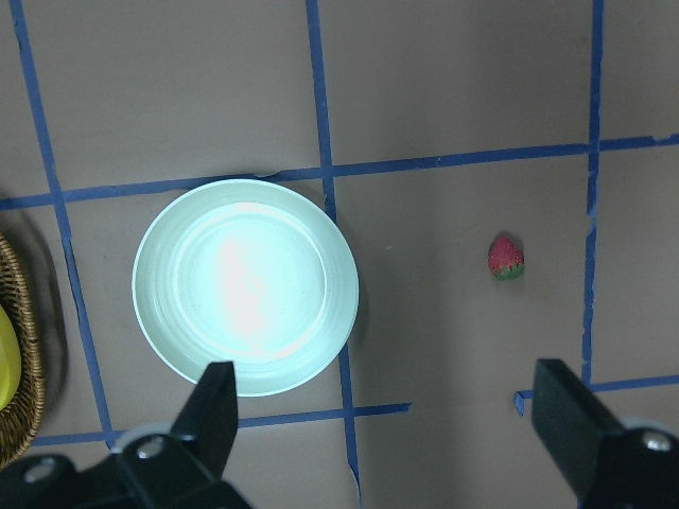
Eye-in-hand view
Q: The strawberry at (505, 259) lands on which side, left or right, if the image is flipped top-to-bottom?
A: Right.
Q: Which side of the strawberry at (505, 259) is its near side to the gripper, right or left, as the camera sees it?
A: Left.
